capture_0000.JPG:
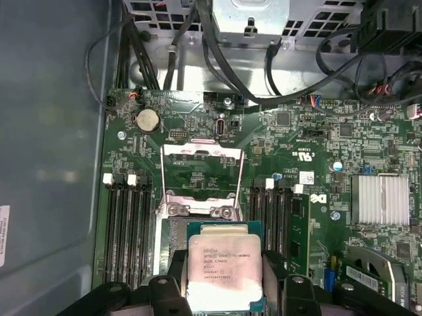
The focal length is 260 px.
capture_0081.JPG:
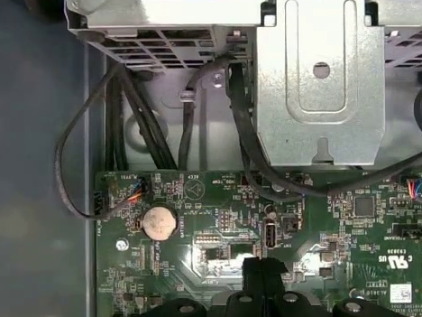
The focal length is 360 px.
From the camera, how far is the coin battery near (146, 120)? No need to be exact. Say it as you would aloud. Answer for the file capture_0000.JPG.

twenty-three centimetres

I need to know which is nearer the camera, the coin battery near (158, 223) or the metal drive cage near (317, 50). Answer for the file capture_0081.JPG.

the metal drive cage

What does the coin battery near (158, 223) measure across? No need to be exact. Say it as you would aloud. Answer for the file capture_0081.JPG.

two centimetres

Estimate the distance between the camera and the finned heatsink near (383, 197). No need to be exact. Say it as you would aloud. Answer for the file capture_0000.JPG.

twenty-two centimetres

